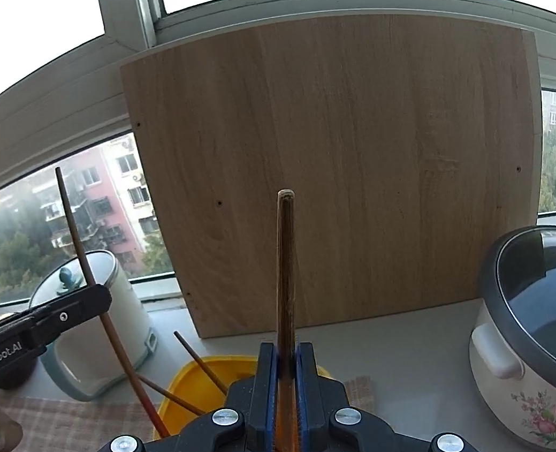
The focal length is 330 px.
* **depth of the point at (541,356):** 19.0 centimeters.
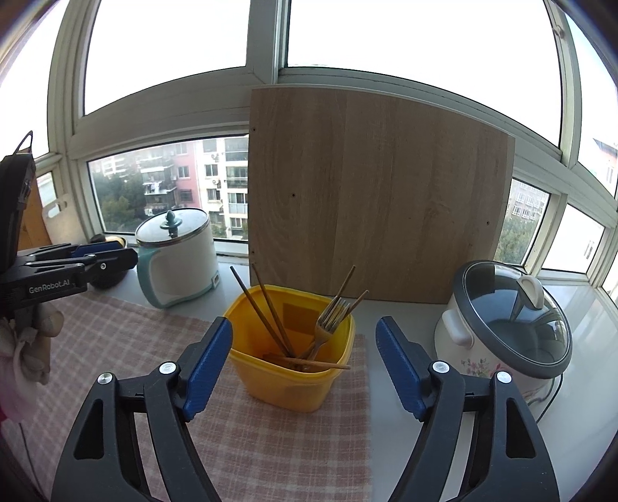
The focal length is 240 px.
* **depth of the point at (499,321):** 25.6 centimeters.
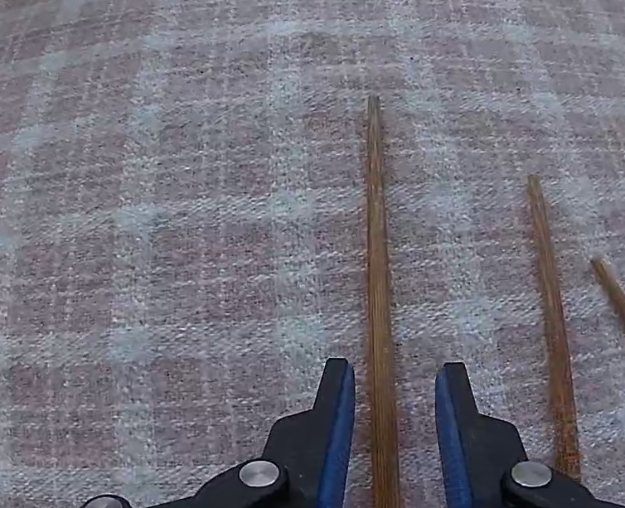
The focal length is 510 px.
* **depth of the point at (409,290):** 14.5 centimeters.
